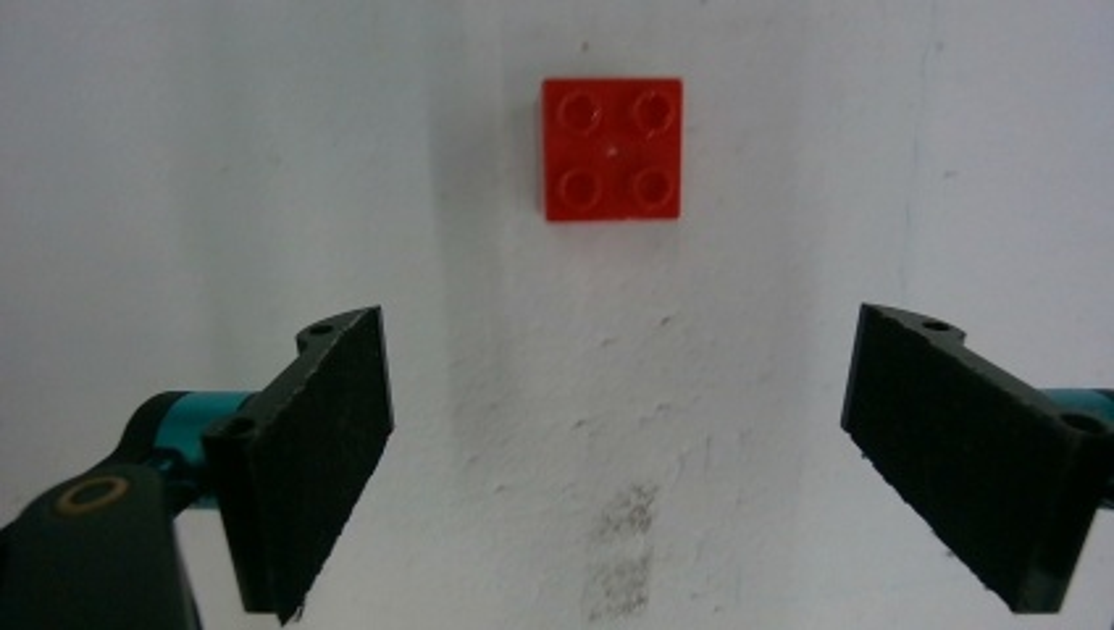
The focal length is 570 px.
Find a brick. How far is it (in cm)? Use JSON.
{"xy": [610, 148], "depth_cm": 13.1}
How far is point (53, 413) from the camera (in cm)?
16.9
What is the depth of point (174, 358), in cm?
16.9
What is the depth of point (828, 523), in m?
0.20
